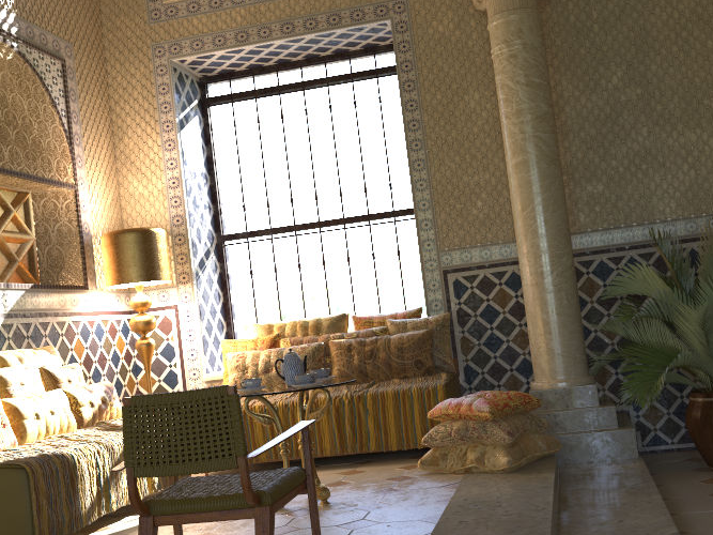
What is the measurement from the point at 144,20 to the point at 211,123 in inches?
62.5

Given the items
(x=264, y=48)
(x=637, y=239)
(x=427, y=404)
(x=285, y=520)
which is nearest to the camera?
(x=285, y=520)

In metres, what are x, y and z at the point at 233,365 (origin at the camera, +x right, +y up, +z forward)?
(-1.39, -1.10, 10.71)

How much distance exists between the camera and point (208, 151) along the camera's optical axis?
12669 mm

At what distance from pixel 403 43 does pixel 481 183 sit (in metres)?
1.92

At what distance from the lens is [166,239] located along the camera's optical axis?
36.0 ft

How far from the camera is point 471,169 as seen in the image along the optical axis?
1095cm

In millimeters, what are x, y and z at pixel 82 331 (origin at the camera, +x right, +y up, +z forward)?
(-3036, -706, 10573)

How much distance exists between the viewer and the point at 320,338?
35.4 feet

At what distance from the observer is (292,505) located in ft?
26.0

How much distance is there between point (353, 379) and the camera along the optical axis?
798 cm

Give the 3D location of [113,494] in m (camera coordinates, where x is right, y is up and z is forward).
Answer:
(-2.04, -1.91, 8.00)

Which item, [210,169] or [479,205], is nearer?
[479,205]

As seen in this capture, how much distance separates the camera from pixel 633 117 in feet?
34.7

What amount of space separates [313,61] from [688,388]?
6180mm

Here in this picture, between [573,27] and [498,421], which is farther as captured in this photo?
[573,27]

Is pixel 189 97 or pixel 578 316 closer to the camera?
pixel 578 316

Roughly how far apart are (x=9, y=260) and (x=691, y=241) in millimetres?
7317

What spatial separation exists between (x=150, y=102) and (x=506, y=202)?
4.60 metres

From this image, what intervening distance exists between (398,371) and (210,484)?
5.13 metres

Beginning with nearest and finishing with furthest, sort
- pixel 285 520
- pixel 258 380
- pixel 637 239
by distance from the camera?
pixel 285 520 → pixel 258 380 → pixel 637 239

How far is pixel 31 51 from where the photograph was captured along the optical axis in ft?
33.7

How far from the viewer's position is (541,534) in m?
5.90
